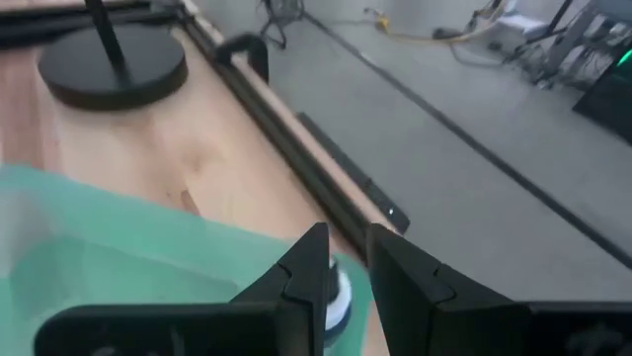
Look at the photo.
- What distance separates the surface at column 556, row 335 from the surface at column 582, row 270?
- Best guess: 160.1 cm.
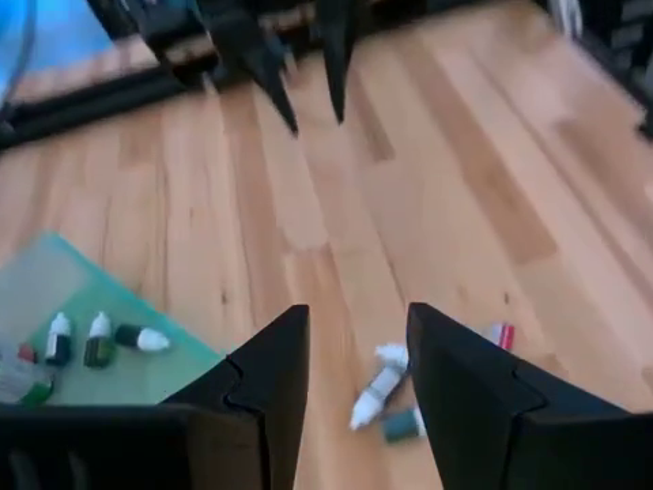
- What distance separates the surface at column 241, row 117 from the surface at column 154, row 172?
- Best guess: 12.0 cm.
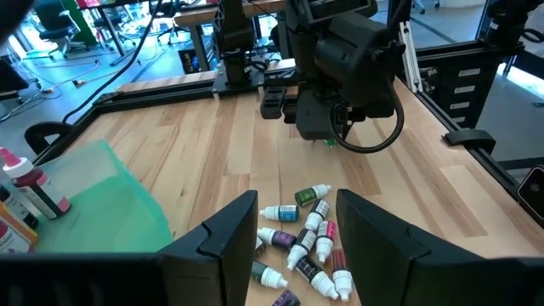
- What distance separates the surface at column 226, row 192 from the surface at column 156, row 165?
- Best guess: 16.2 cm.
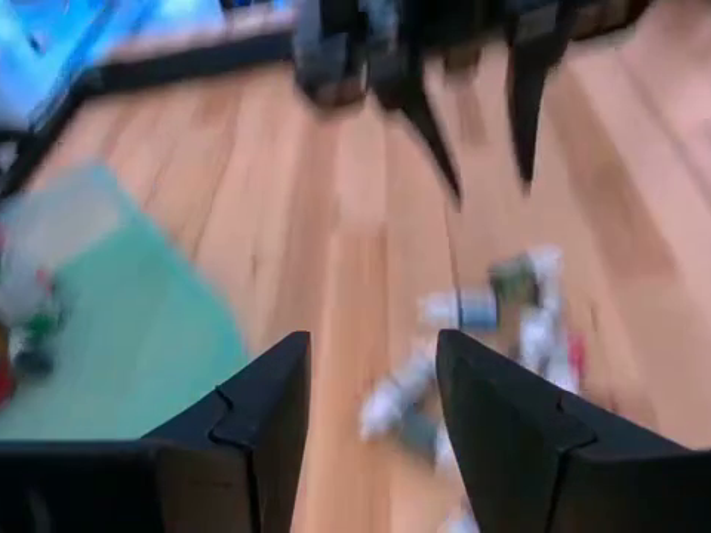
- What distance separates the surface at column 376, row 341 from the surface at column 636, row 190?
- Best guess: 21.4 cm.
